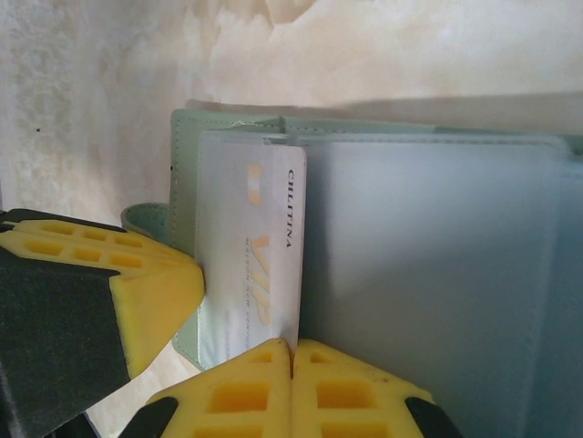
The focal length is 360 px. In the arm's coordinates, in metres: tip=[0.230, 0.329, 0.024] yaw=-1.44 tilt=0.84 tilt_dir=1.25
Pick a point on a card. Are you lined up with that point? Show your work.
Card: at (251, 178)
Going straight down, the gripper lands at: (306, 352)
Gap right in the picture ~ -0.018 m
Gap up in the picture ~ 0.047 m
Picture right, in the arm's axes = (cos(yaw), sin(yaw)) = (cos(-1.44), sin(-1.44)) = (0.130, -0.991)
Picture up, in the arm's axes = (-sin(yaw), cos(yaw)) = (0.991, 0.130)
Move = gap right * picture right + gap up * picture up = -0.018 * (0.130, -0.991) + 0.047 * (0.991, 0.130) = (0.044, 0.024) m
Goal = tip + move = (0.230, 0.329) + (0.044, 0.024) = (0.274, 0.353) m
Distance to move = sqrt(0.044**2 + 0.024**2) = 0.050 m
Lined up (within 0.02 m)? 0.050 >= 0.02, so no
